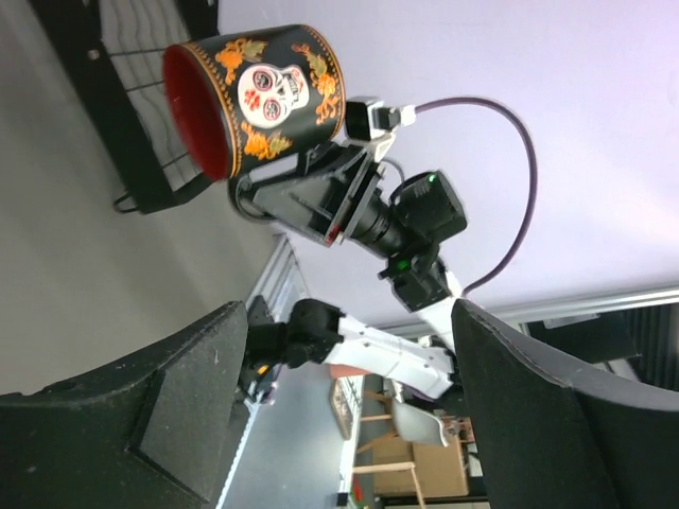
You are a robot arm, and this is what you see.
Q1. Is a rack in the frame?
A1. yes

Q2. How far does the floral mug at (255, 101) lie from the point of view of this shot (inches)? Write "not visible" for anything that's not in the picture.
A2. 11.2

